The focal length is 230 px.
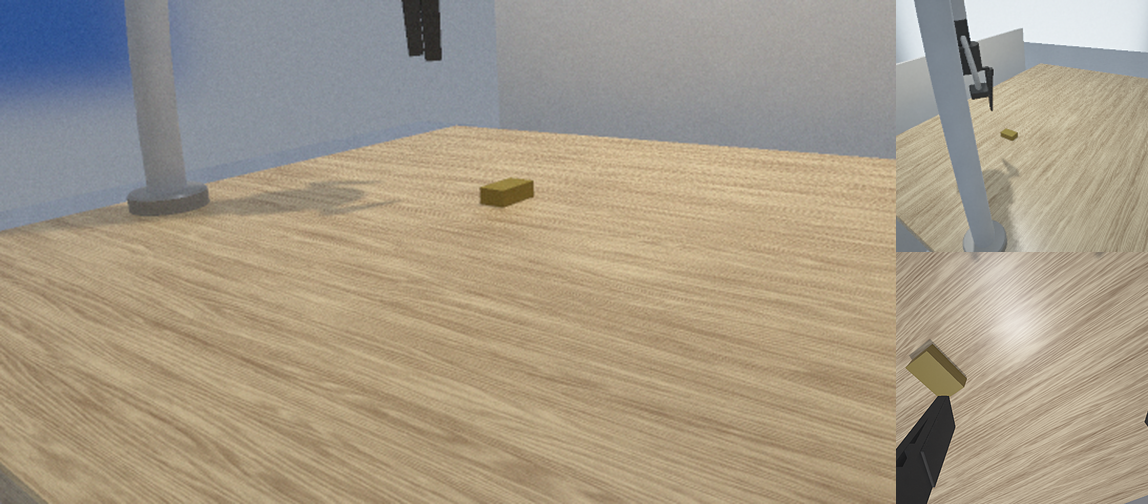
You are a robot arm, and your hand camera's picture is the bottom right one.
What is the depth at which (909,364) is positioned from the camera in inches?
9.31

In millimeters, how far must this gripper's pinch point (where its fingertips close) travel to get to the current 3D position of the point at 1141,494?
389

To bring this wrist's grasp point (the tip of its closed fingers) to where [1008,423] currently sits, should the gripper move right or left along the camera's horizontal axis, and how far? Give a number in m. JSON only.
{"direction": "left", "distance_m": 0.030}

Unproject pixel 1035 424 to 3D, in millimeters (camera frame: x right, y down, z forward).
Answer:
(18, 60, 306)

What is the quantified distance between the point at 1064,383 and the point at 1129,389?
0.08m

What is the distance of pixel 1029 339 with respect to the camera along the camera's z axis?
0.24m

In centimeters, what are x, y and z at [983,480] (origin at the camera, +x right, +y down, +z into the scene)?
(-6.1, 16.1, 36.5)

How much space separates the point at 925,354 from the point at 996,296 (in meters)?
0.09

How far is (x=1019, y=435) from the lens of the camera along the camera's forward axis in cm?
31.6

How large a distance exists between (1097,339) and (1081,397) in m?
0.07

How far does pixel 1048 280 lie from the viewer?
0.705 feet

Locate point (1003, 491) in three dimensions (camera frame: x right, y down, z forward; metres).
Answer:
(-0.030, 0.185, 0.380)

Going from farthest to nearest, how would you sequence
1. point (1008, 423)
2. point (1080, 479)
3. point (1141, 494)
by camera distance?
1. point (1141, 494)
2. point (1080, 479)
3. point (1008, 423)

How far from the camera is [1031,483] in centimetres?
37.1

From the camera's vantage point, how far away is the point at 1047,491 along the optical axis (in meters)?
0.38

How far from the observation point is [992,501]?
1.296ft

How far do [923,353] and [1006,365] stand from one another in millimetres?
86

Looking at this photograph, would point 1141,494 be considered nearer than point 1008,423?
No

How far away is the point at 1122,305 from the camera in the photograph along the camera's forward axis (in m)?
0.23

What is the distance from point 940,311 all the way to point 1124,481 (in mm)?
365

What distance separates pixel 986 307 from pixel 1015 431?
0.17 meters

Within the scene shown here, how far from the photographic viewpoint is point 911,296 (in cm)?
22.0

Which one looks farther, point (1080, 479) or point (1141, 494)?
point (1141, 494)

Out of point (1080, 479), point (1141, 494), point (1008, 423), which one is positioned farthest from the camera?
point (1141, 494)

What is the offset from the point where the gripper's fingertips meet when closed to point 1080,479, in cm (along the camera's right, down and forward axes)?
(7.9, 14.5, 26.4)
